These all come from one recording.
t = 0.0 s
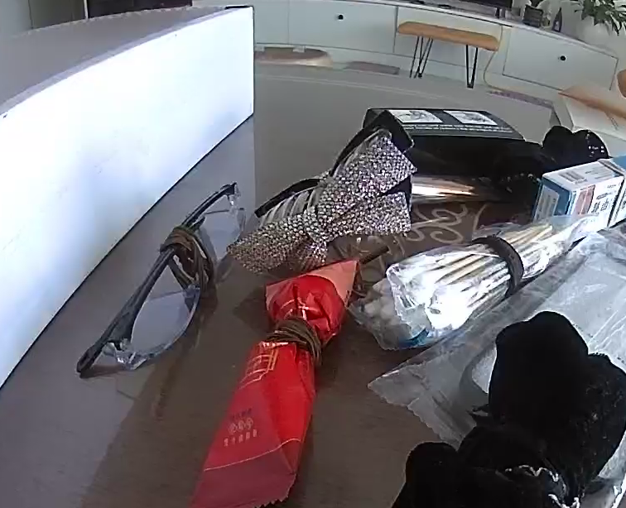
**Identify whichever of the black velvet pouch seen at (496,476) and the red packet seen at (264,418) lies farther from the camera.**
The red packet

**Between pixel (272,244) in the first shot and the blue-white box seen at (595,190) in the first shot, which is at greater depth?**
The blue-white box seen at (595,190) in the first shot

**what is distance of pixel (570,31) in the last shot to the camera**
~248.4 cm

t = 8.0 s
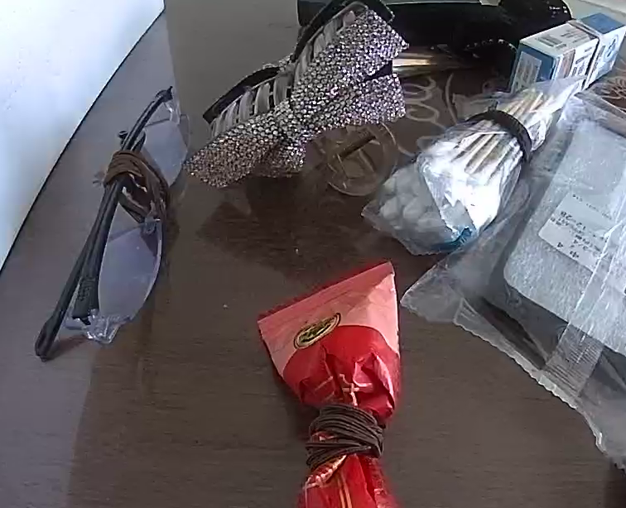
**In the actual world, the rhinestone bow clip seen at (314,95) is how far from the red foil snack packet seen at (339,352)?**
~8.7 cm

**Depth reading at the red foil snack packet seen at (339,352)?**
~12.6 cm

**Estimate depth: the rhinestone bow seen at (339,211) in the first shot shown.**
~20.7 cm

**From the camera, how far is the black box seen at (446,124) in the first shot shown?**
~34.8 cm

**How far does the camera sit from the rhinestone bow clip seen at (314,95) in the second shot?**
~16.4 cm

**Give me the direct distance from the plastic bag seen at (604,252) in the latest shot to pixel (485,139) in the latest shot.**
~6.2 cm

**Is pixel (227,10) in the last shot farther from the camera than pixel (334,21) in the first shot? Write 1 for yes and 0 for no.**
0

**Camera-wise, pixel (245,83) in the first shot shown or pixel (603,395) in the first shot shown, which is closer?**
Pixel (603,395) in the first shot shown

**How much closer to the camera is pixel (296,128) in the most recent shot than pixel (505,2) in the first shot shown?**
235.9 cm

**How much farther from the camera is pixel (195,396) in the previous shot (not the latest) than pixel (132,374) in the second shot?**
3.6 cm

